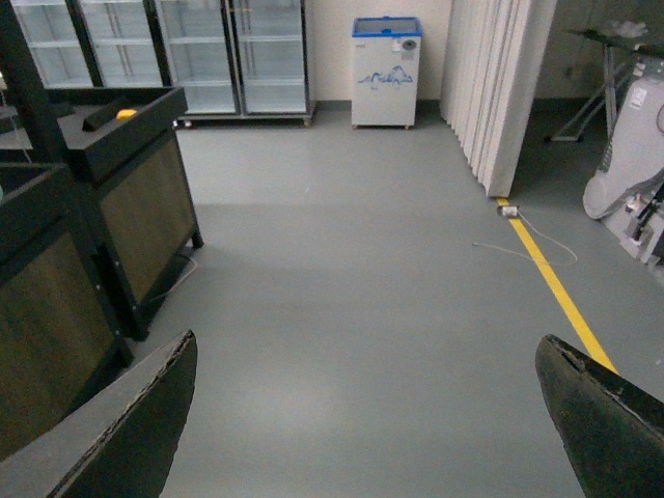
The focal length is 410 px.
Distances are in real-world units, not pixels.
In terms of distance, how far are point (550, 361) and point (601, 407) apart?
0.054 ft

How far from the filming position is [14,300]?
0.898m

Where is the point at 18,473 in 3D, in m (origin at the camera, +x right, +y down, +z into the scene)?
(-0.045, 0.031, 0.059)

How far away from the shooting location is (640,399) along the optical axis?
7.5cm

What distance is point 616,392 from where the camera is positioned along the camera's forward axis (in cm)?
7.6

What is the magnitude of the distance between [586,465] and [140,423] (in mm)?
88

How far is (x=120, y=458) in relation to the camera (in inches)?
2.75

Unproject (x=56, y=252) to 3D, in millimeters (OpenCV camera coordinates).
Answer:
(-679, -4, 1008)

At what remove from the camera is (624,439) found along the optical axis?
74 mm

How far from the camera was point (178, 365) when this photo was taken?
0.088 m

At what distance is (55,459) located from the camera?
0.061 meters

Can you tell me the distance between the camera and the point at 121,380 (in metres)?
0.079

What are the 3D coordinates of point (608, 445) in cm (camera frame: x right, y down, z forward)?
(5.2, 3.6, 7.7)

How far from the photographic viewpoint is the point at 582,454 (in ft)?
0.274
